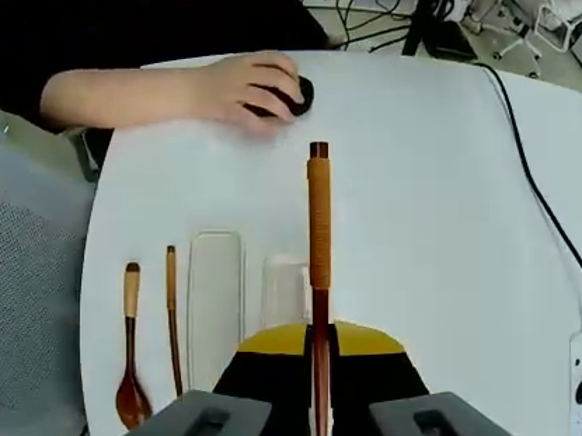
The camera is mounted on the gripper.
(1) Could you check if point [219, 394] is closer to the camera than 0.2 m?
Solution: yes
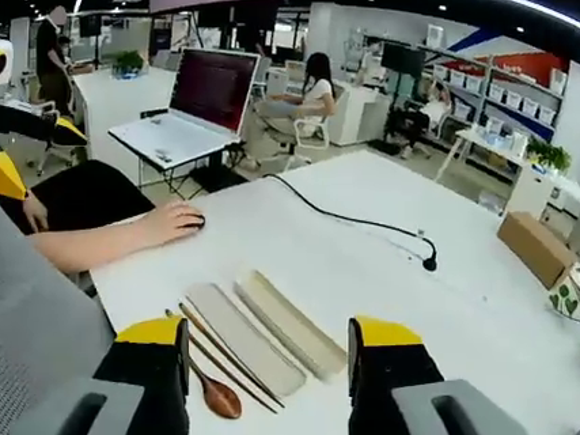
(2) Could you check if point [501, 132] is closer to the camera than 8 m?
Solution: yes
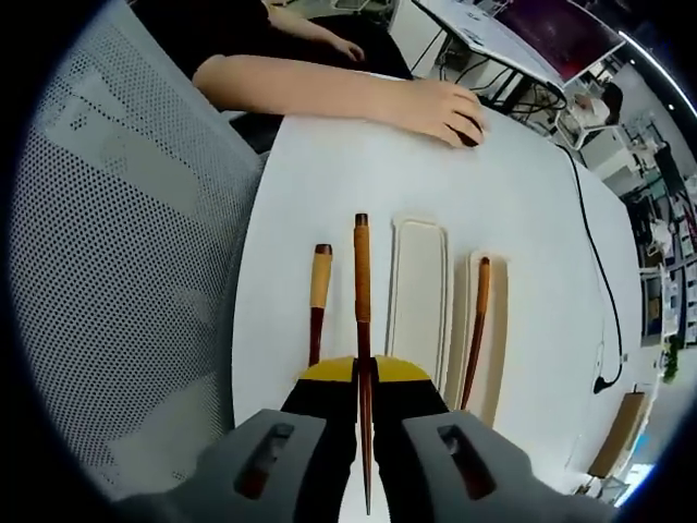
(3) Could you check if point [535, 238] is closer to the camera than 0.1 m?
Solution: no
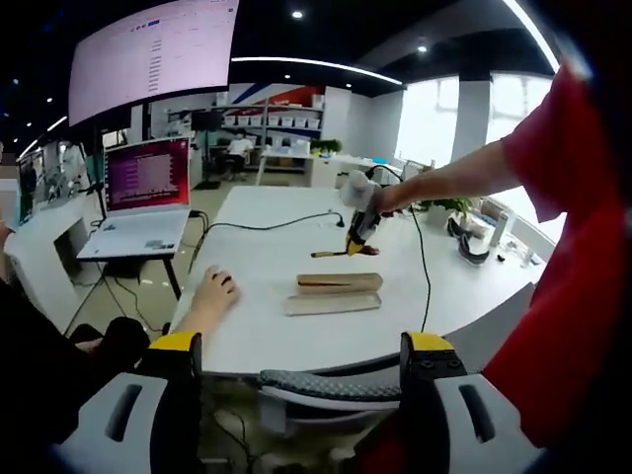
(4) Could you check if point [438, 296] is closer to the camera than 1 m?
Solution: yes
